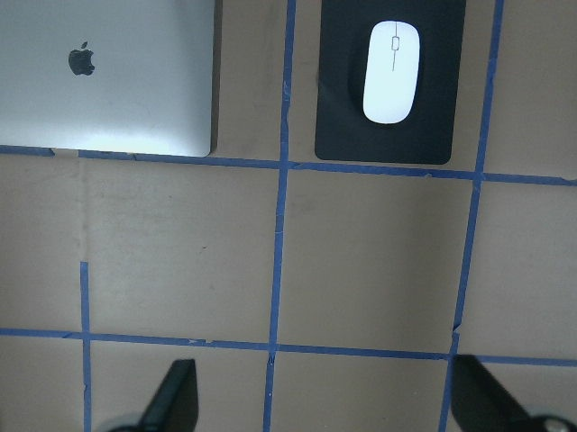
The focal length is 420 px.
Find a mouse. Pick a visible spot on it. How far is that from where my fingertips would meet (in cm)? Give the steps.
Where the fingertips would meet: pixel (321, 366), depth ≈ 16.0 cm
Mouse: pixel (393, 58), depth ≈ 47.0 cm
Ahead = object depth − fingertip depth = 47.0 − 16.0 = 31.0 cm
Right of the fingertips ≈ 10.4 cm
Down from the fingertips ≈ -23.4 cm
Straight-line distance = √(ahead² + right² + down²) = √(31.0² + 10.4² + (-23.4)²) = 40.2 cm
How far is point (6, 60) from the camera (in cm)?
48.6
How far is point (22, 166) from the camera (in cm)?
51.5
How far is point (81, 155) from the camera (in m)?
0.513
